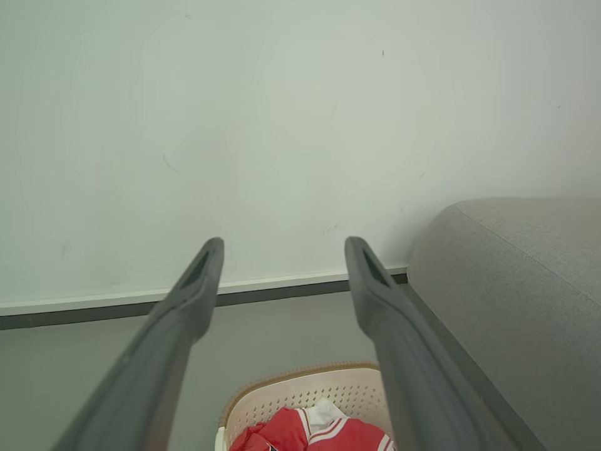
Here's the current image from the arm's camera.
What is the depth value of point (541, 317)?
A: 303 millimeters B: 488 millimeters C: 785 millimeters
B

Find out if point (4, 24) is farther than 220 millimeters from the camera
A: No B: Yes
B

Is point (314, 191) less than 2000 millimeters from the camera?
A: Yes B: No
A

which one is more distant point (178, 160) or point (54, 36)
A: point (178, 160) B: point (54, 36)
A

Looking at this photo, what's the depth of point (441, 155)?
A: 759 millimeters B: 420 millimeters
A

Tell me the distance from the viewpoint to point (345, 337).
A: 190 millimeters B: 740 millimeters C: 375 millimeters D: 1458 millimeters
B

